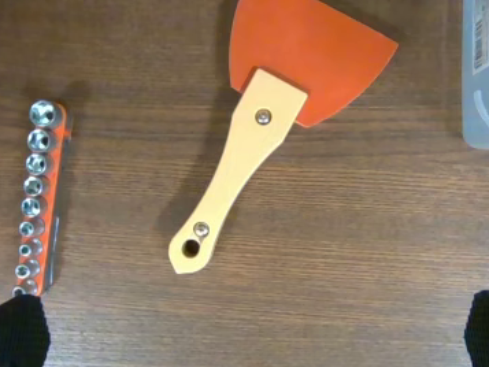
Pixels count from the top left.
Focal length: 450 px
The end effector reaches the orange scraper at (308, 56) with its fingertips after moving 2.9 cm to the right, 1.1 cm up and 19.3 cm forward.
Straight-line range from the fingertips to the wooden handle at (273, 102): 17.9 cm.
